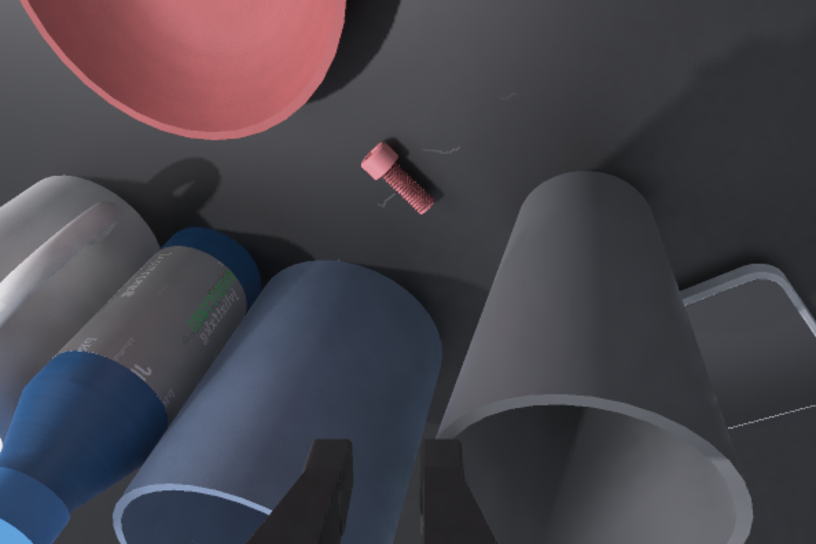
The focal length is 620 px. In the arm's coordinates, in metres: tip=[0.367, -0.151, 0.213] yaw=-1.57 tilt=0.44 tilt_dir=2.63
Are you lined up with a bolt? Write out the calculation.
Bolt: at (396, 176)
Where the gripper would land: (471, 192)
Offset right in the picture ≈ -0.027 m
Offset up in the picture ≈ 0.009 m
Picture right, in the arm's axes = (cos(yaw), sin(yaw)) = (cos(-1.57), sin(-1.57)) = (0.001, -1.000)
Picture up, in the arm's axes = (-sin(yaw), cos(yaw)) = (1.000, 0.001)
Move = offset right · picture right + offset up · picture up = -0.027 · (0.001, -1.000) + 0.009 · (1.000, 0.001) = (0.009, 0.027) m
Target = tip + move = (0.367, -0.151) + (0.009, 0.027) = (0.376, -0.124) m
Length of the move = √(0.009² + 0.027²) = 0.028 m
Lined up (within 0.02 m)? 0.028 ≥ 0.02, so no
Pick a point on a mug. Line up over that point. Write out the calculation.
Mug: at (287, 396)
Where the gripper would land: (471, 192)
Offset right in the picture ≈ -0.050 m
Offset up in the picture ≈ -0.042 m
Picture right, in the arm's axes = (cos(yaw), sin(yaw)) = (cos(-1.57), sin(-1.57)) = (0.001, -1.000)
Picture up, in the arm's axes = (-sin(yaw), cos(yaw)) = (1.000, 0.001)
Move = offset right · picture right + offset up · picture up = -0.050 · (0.001, -1.000) + (-0.042) · (1.000, 0.001) = (-0.042, 0.050) m
Target = tip + move = (0.367, -0.151) + (-0.042, 0.050) = (0.325, -0.101) m
Length of the move = √((-0.042)² + 0.050²) = 0.065 m
Already lined up (within 0.02 m)? 0.065 ≥ 0.02, so no
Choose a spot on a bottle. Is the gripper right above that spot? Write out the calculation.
Bottle: at (113, 389)
Where the gripper would land: (471, 192)
Offset right in the picture ≈ -0.106 m
Offset up in the picture ≈ -0.038 m
Picture right, in the arm's axes = (cos(yaw), sin(yaw)) = (cos(-1.57), sin(-1.57)) = (0.001, -1.000)
Picture up, in the arm's axes = (-sin(yaw), cos(yaw)) = (1.000, 0.001)
Move = offset right · picture right + offset up · picture up = -0.106 · (0.001, -1.000) + (-0.038) · (1.000, 0.001) = (-0.038, 0.106) m
Target = tip + move = (0.367, -0.151) + (-0.038, 0.106) = (0.329, -0.045) m
Length of the move = √((-0.038)² + 0.106²) = 0.113 m
Lined up (within 0.02 m)? 0.113 ≥ 0.02, so no
